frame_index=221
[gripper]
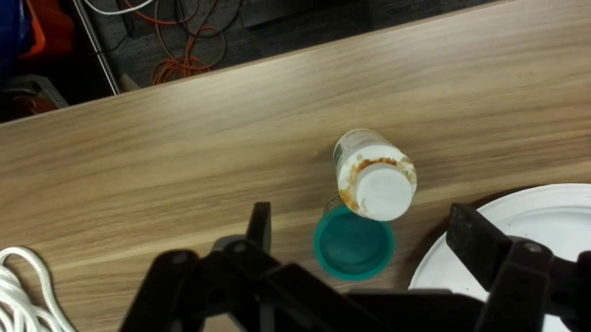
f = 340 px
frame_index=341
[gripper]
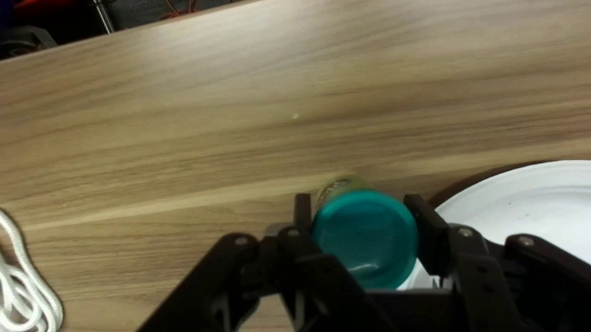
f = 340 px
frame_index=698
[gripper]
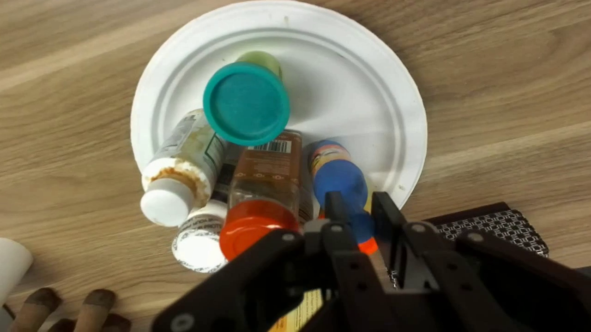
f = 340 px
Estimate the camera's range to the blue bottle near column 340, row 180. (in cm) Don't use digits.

nineteen centimetres

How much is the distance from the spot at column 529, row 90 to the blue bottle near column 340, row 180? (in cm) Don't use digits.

sixteen centimetres

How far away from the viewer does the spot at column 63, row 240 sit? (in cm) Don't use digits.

thirty-four centimetres

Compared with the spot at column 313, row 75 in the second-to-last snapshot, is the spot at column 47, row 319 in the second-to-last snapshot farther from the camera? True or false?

true

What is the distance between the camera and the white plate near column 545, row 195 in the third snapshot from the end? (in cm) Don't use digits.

twenty-three centimetres

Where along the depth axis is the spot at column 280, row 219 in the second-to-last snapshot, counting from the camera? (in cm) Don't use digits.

twenty-six centimetres

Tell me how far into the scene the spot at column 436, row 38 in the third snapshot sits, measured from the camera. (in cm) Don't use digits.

twenty-three centimetres

